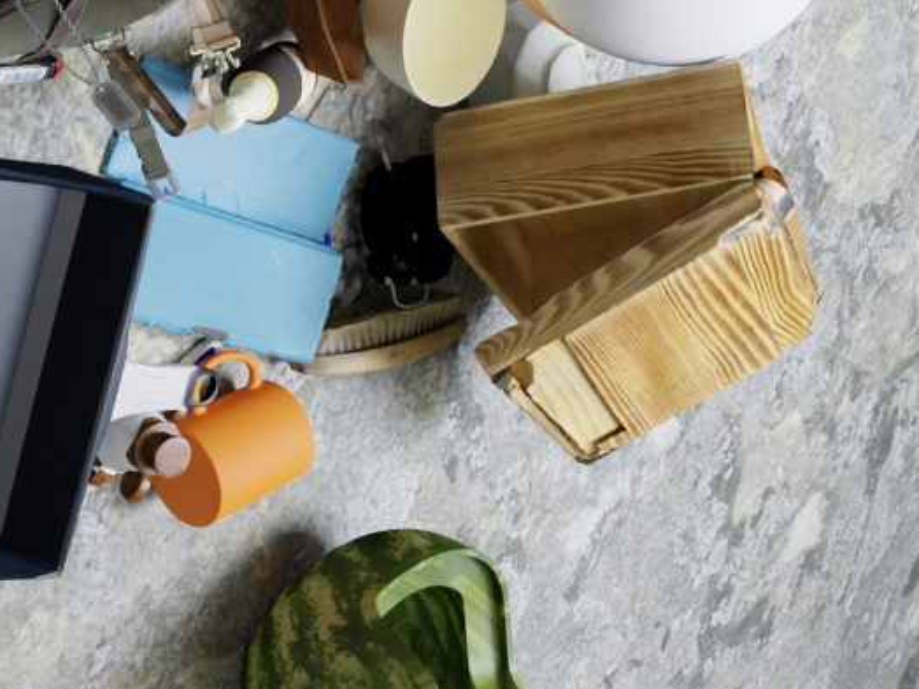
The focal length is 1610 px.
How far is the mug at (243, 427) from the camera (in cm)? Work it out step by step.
Edges: (169, 511), (290, 391)
Real size across the view ≈ 12.3 cm
Apparent size = √((290 − 169)² + (511 − 391)²) = 170 px
Depth = focal length × real size / apparent size = 1610 × 12.3 / 170 = 116.5 cm
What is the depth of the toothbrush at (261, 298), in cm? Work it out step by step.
Edges: (158, 262), (331, 305)
Real size across the view ≈ 13.0 cm
Apparent size = √((331 − 158)² + (305 − 262)²) = 178 px
Depth = focal length × real size / apparent size = 1610 × 13.0 / 178 = 117.6 cm
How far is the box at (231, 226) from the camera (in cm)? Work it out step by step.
Edges: (293, 119), (256, 354)
Real size across the view ≈ 16.5 cm
Apparent size = √((293 − 256)² + (354 − 119)²) = 238 px
Depth = focal length × real size / apparent size = 1610 × 16.5 / 238 = 111.6 cm
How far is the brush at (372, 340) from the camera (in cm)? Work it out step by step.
Edges: (318, 345), (467, 320)
Real size across the view ≈ 11.9 cm
Apparent size = √((467 − 318)² + (345 − 320)²) = 151 px
Depth = focal length × real size / apparent size = 1610 × 11.9 / 151 = 126.9 cm
